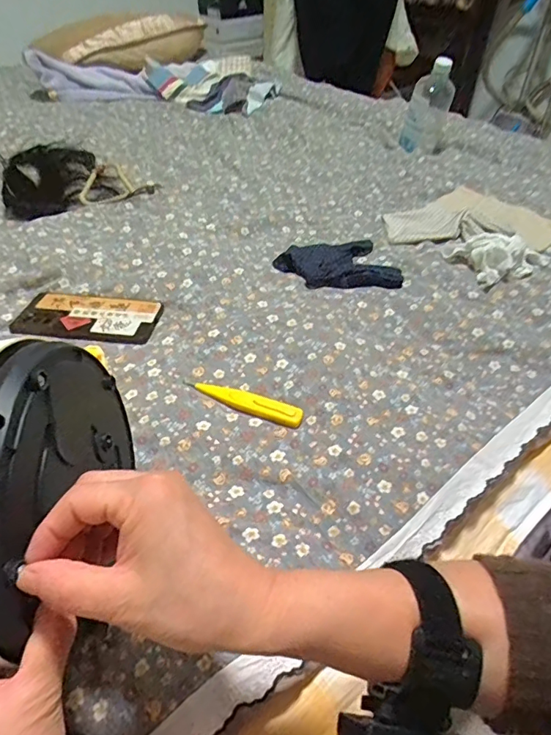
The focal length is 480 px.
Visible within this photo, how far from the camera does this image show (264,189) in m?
0.83

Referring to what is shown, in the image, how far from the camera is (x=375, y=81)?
188.2 cm

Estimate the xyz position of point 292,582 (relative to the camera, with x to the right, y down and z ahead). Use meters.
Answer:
(0.009, 0.110, 0.247)

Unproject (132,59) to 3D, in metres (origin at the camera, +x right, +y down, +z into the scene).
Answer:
(-0.391, -0.841, 1.316)

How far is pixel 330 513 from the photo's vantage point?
0.41 m

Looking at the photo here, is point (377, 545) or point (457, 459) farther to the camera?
point (457, 459)

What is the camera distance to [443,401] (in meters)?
0.51

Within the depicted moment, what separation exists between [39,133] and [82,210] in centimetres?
40.0

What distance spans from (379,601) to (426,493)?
0.20 meters

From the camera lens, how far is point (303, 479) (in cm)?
43.0

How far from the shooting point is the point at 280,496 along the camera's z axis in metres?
0.42

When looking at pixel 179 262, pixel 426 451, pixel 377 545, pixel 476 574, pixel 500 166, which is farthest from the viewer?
pixel 500 166

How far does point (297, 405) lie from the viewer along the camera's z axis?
1.570 feet

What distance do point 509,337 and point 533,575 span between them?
366mm

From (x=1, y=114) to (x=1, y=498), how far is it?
1.17m

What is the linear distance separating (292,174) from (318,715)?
31.45 inches

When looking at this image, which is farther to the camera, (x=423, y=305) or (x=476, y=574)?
(x=423, y=305)

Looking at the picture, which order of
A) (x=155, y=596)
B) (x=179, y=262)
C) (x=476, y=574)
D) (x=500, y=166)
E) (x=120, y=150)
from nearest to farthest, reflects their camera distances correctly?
(x=155, y=596), (x=476, y=574), (x=179, y=262), (x=500, y=166), (x=120, y=150)

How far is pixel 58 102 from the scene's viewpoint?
1165 mm

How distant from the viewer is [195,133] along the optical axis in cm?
102.4

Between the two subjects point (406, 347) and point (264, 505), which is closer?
point (264, 505)

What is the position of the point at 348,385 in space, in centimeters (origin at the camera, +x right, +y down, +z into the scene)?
(7.6, 1.9, 50.1)

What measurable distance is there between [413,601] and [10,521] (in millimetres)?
209
